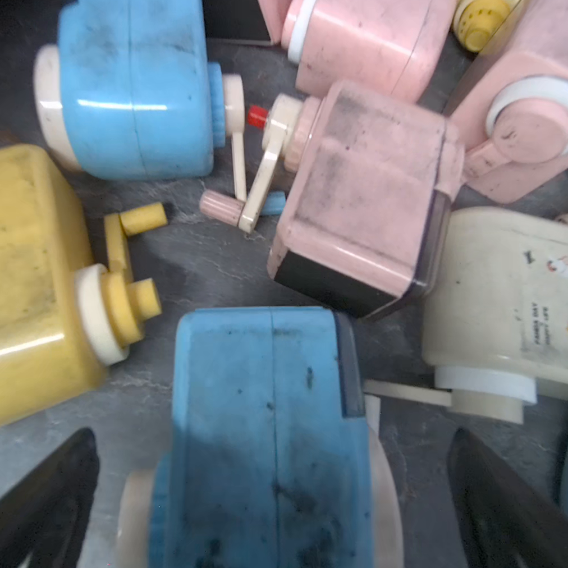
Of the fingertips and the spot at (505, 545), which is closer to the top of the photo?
the fingertips

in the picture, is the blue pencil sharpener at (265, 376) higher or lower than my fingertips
higher

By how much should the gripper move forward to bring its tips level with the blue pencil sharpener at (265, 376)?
15 millimeters

